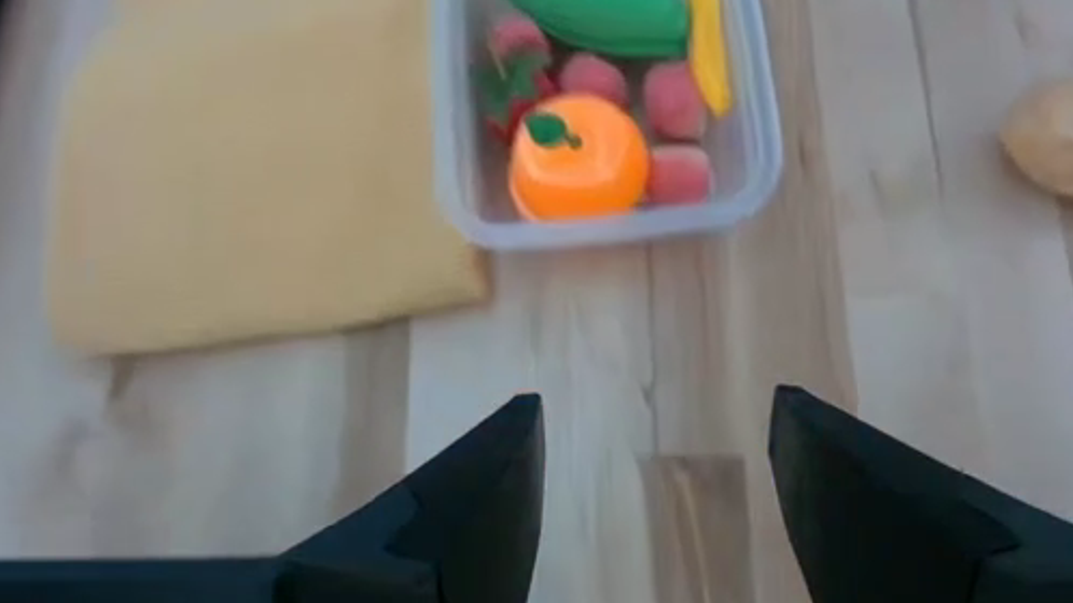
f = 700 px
Please state how far the pink berry located at (x=679, y=162) has to travel left/right, up/down and forward/back, in directions relative to the camera, to get to the small pink toy fruit located at (x=675, y=108). Use centimetres. Positive means right and down and forward. -0.1, -2.3, +0.7
is the small pink toy fruit located at (x=675, y=108) less than 6 cm across Yes.
